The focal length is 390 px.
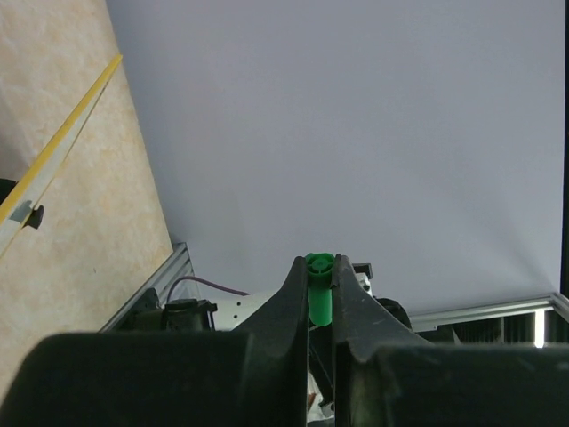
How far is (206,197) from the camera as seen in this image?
0.941 m

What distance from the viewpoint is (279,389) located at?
0.047 meters

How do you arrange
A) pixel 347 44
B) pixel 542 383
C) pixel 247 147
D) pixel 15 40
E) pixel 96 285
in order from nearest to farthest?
pixel 542 383 < pixel 15 40 < pixel 96 285 < pixel 347 44 < pixel 247 147

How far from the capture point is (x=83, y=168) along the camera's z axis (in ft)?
2.098

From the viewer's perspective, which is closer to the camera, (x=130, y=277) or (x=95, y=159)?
(x=95, y=159)

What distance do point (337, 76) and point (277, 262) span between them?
468 mm

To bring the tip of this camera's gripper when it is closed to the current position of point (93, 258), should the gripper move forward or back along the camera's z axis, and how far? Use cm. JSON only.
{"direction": "forward", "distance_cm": 48.4}

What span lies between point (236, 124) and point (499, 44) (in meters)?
0.591

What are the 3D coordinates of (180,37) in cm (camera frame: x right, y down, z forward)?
(-22.1, -37.5, 84.2)

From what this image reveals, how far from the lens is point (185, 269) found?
3.168 feet

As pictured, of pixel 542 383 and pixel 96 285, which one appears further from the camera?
pixel 96 285

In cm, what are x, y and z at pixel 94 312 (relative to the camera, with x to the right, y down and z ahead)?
(-28.8, 15.1, 61.4)

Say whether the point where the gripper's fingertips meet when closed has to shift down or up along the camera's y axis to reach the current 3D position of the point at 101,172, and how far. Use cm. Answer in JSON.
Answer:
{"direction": "up", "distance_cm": 9.0}

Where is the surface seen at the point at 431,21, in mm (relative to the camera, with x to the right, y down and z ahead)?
(305, -397, 765)

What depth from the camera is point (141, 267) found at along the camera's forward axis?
772mm

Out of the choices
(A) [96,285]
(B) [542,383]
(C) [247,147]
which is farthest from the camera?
(C) [247,147]

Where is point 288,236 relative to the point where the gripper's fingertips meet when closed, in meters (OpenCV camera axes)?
(-0.003, 0.036, 0.803)

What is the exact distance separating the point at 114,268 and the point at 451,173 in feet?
2.350

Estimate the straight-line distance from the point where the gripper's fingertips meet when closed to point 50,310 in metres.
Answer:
0.505

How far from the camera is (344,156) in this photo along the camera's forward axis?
2.864ft

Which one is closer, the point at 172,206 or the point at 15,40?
the point at 15,40

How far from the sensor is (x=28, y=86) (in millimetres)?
548

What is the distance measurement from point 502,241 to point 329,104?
1.751 feet

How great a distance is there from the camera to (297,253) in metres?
0.963

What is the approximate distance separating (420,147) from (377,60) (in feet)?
0.698

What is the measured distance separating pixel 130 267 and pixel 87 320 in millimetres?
147

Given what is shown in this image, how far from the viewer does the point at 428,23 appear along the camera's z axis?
76.7 cm
